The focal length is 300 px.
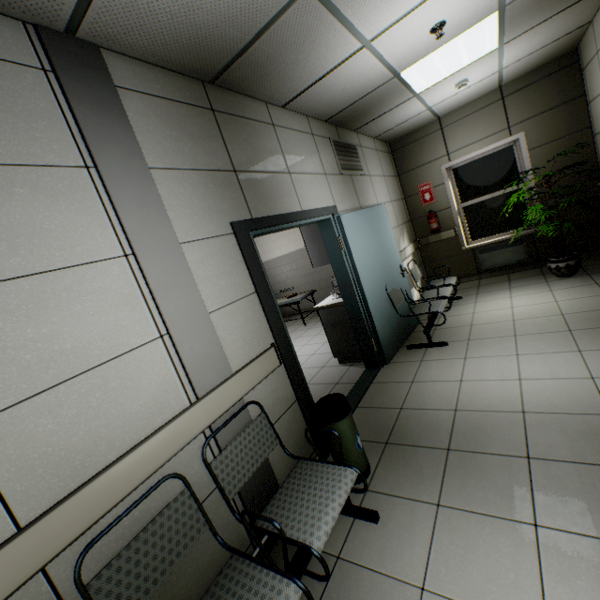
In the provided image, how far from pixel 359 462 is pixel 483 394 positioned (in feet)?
4.60

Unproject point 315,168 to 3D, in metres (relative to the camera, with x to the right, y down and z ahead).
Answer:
(0.18, -1.57, 3.58)

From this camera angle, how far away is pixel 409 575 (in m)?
1.61

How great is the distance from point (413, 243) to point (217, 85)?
4.94m

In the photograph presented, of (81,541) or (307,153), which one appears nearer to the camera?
(81,541)

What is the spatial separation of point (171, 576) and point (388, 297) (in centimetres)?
364

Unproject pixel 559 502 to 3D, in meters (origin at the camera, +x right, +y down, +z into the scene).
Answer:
(1.47, 1.14, 1.70)

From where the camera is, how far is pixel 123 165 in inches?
66.9

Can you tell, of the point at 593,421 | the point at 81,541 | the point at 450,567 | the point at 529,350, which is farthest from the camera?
the point at 529,350

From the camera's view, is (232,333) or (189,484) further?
(232,333)

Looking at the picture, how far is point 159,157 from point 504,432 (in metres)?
3.16

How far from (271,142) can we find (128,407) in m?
2.60

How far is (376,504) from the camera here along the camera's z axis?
2.08m

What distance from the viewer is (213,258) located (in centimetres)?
212

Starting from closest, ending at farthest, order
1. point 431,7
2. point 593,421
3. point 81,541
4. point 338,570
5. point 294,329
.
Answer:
point 81,541
point 338,570
point 593,421
point 431,7
point 294,329

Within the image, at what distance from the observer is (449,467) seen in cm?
216

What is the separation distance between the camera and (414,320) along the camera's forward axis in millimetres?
4852

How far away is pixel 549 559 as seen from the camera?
1471 millimetres

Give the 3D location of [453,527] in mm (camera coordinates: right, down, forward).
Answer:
(902, 1337, 1765)

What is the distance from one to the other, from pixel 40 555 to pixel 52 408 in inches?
21.1

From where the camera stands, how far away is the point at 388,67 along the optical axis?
3.19 metres

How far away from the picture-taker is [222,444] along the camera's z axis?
1.87m

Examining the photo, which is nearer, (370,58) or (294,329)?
(370,58)
